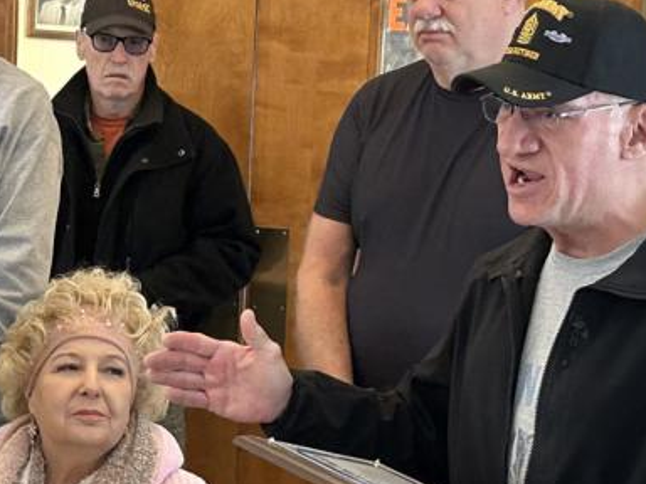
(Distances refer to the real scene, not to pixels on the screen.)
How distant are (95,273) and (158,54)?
3.64 feet

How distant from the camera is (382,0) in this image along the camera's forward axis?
3.45 m

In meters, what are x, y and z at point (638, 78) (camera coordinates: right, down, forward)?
(0.31, -0.16, 1.61)

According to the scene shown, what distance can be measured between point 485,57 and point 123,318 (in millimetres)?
675

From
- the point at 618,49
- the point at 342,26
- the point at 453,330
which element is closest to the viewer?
the point at 618,49

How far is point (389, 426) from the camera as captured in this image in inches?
74.1

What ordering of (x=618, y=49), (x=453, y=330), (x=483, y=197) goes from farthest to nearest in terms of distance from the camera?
(x=483, y=197) > (x=453, y=330) > (x=618, y=49)

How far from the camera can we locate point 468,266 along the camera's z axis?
238 cm

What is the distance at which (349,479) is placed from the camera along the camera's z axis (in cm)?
156

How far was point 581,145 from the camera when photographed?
1.61m

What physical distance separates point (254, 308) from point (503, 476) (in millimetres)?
1828

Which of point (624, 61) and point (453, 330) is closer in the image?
point (624, 61)

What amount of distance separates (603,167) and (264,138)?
192 cm

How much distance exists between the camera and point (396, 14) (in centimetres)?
345

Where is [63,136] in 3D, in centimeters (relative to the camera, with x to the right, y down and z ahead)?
(-52, -21, 316)

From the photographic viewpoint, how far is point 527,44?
1638 mm

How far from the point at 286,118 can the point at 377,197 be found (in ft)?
3.41

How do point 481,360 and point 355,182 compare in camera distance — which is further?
point 355,182

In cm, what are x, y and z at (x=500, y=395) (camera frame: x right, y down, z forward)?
(19, 16, 173)

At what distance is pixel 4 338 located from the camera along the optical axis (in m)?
2.63

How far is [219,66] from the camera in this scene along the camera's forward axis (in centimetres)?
347

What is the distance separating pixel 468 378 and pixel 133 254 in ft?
4.74

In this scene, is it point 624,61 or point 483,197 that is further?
point 483,197
